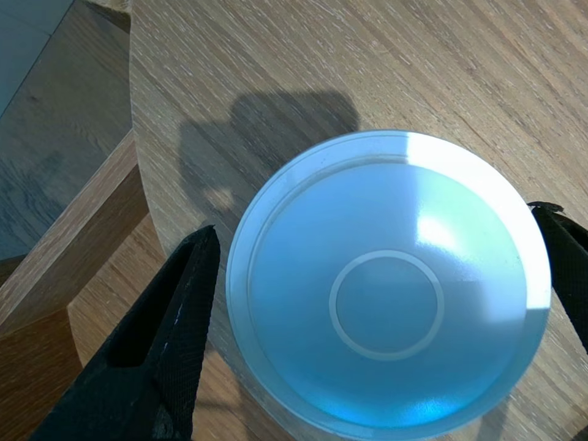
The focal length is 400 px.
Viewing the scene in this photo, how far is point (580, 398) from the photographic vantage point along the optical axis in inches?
5.66

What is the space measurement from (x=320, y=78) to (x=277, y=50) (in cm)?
1.8

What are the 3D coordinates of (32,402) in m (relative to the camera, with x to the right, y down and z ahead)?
(-0.161, 0.112, 0.248)

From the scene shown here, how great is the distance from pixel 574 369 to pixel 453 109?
107 mm

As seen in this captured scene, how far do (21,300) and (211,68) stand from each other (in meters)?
0.182

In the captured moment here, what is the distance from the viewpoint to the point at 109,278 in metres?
0.274

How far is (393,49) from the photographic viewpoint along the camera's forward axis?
5.27 inches

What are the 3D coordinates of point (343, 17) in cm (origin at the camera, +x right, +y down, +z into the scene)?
(1.7, -7.0, 13.5)

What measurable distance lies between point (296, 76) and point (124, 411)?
115 mm

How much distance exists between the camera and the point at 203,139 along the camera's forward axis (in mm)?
146

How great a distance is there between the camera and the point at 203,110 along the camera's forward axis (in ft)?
0.475

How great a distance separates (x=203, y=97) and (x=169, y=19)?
0.099ft

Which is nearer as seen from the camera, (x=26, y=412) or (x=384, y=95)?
(x=384, y=95)

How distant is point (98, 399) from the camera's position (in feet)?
0.201

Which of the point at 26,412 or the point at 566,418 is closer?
the point at 566,418

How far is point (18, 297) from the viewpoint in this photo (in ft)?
0.749

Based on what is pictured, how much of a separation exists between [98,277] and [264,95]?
0.661 feet

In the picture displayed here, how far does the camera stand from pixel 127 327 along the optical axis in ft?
0.244

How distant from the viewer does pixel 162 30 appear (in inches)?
5.67

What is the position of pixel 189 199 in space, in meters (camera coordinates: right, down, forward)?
(-0.038, -0.008, 0.148)
